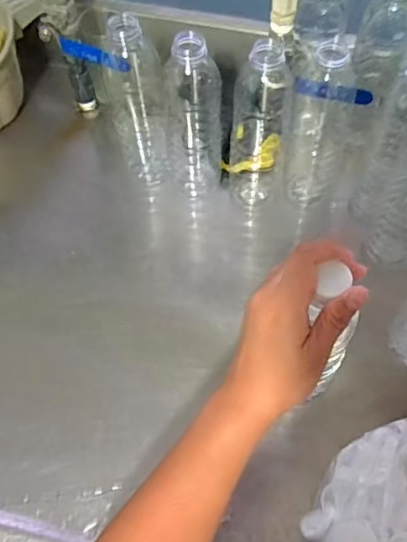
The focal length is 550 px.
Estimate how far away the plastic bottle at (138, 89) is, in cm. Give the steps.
Endpoints: (131, 14), (145, 184)
Actual size ≈ 18.8 cm
Size in the image = sqrt((145 - 131)^2 + (184 - 14)^2) = 171 px
Depth = focal length * actual size / size in the image = 550 * 18.8 / 171 = 60.5 cm
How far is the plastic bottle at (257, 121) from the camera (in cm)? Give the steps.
Endpoints: (269, 38), (247, 206)
Actual size ≈ 18.1 cm
Size in the image = sqrt((269 - 247)^2 + (206 - 38)^2) = 169 px
Depth = focal length * actual size / size in the image = 550 * 18.1 / 169 = 58.9 cm
